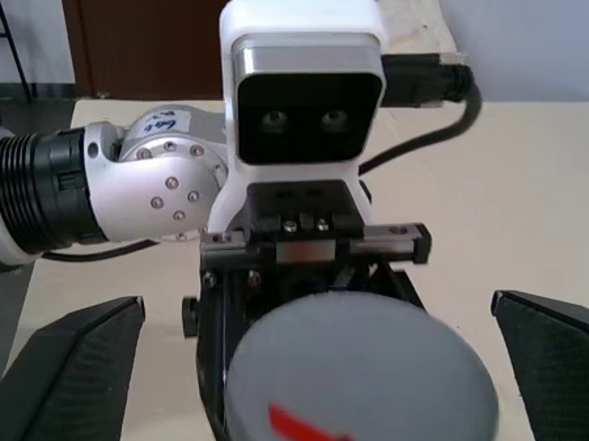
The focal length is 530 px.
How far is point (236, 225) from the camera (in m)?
0.189
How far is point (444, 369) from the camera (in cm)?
9.5
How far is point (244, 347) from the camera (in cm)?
9.4
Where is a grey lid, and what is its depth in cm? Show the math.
Position in the image: (369, 369)
Edge pixels: (226, 389), (495, 427)
Size in pixels = sqrt((495 - 226)**2 + (427 - 389)**2) = 272 px
Physical size ~ 4.6 cm
Depth = focal length * physical size / size in pixels = 530 * 4.6 / 272 = 9.0 cm
